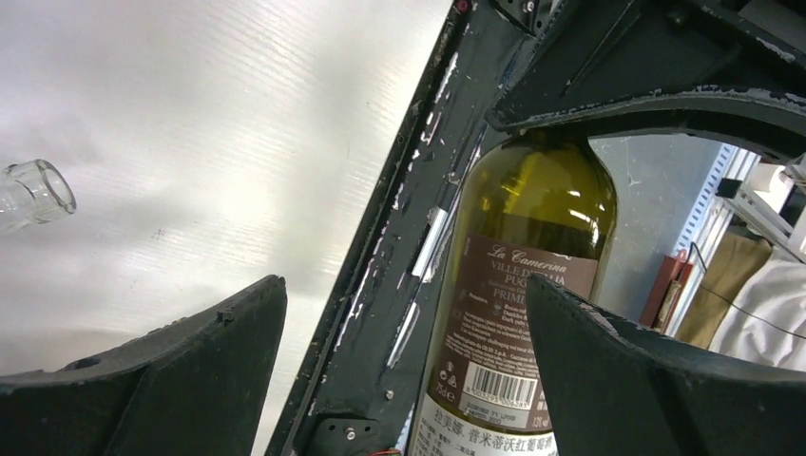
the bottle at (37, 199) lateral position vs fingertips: Left: 0.175 m
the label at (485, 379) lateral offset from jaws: Right: 0.033 m
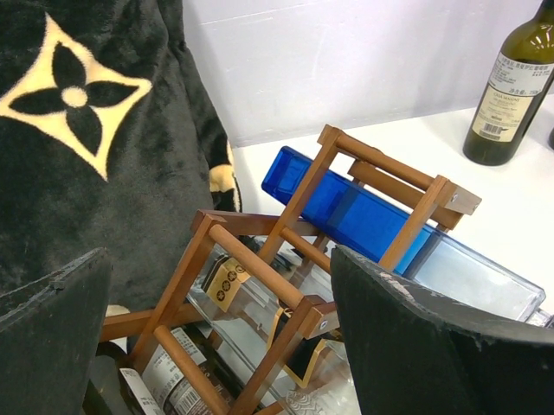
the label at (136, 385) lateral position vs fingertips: Left: 0.068 m
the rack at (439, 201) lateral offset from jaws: Right: 0.172 m
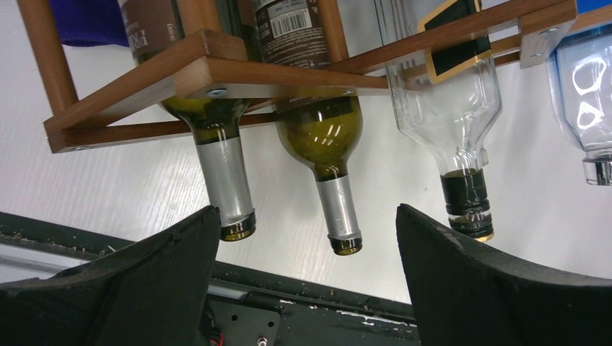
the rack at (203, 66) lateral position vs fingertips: Left: 0.033 m
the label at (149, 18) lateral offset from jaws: Left: 0.076 m
